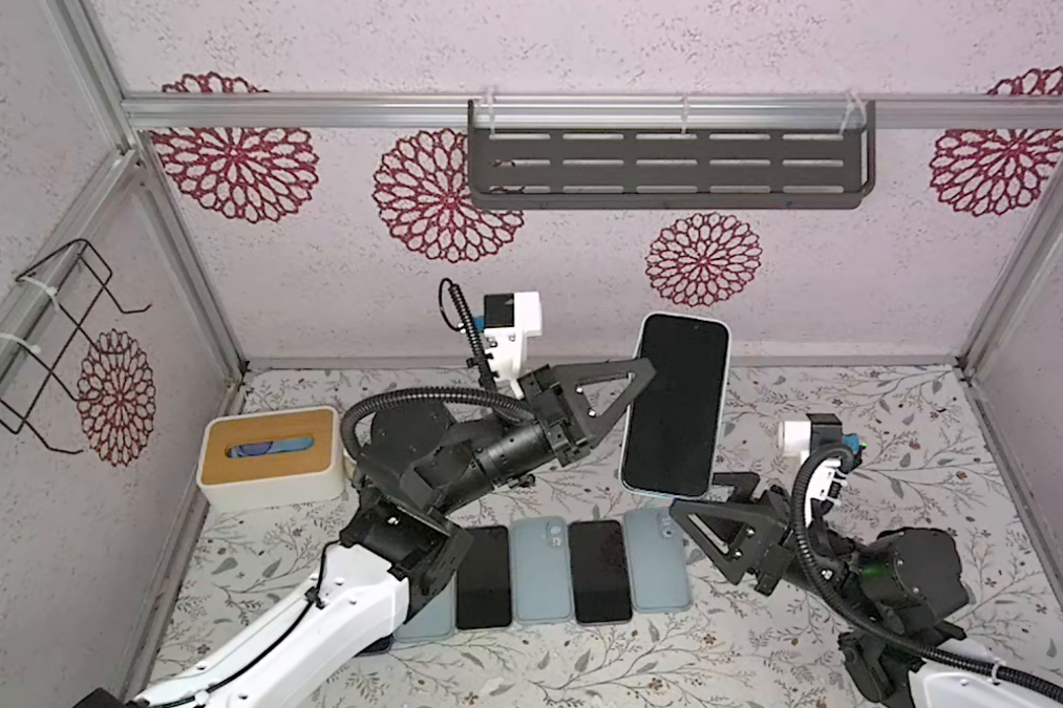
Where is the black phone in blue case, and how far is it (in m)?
(601, 585), 0.979 m
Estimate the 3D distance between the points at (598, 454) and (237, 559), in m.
0.504
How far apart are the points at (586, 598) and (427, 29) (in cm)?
69.1
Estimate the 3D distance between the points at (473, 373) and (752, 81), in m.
0.566
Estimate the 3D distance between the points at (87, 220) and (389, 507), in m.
0.553
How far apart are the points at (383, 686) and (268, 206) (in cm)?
65.0
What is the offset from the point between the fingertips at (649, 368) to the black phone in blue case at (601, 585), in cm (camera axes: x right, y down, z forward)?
-2.4, 24.2, 34.7
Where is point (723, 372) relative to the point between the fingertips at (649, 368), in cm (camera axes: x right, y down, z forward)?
5.9, 0.4, -0.4
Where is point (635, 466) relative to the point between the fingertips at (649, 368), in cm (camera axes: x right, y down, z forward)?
-1.2, 7.9, -1.0
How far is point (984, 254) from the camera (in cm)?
113.8
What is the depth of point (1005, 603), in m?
0.979
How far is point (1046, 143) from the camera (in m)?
1.004
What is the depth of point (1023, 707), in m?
0.534
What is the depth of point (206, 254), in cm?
110.8
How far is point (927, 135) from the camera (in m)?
0.994
